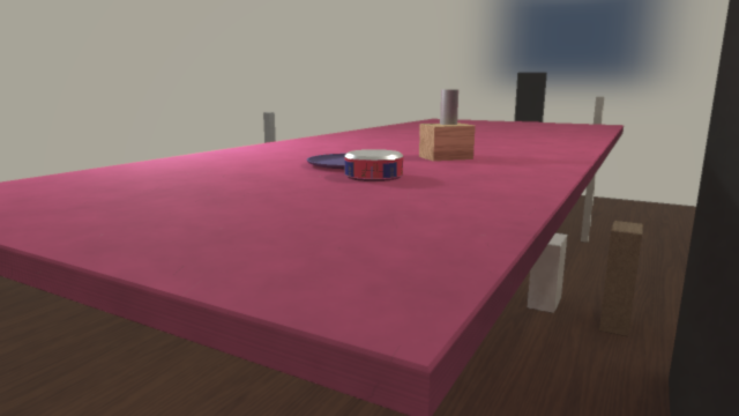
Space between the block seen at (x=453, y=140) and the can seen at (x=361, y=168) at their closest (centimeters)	14
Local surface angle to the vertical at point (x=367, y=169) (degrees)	0
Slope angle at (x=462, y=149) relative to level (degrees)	90
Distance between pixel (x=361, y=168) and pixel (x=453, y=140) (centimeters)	26
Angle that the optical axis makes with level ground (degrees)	14
